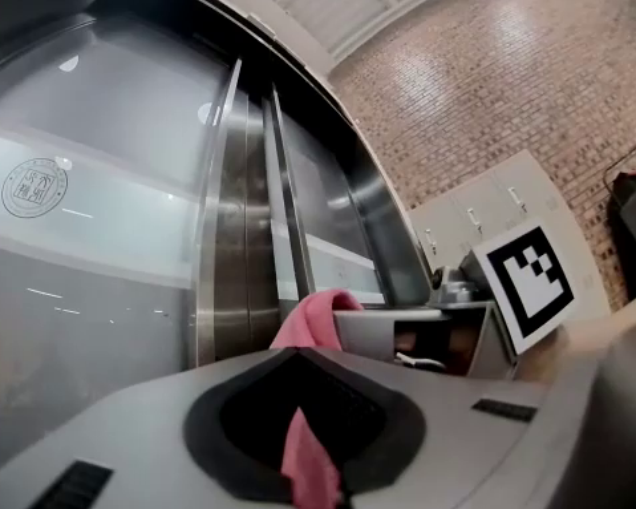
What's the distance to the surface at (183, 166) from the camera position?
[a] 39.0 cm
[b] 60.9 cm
[a]

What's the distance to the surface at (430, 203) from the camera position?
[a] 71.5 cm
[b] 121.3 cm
[b]

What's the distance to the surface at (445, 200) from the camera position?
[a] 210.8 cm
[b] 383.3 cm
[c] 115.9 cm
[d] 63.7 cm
[c]

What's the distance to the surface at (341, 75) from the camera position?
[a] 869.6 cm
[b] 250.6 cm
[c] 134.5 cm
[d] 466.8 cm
[b]

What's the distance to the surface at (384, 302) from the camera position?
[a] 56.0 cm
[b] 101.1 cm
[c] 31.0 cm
[b]

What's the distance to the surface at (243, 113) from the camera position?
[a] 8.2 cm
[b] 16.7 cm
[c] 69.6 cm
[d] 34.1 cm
[c]

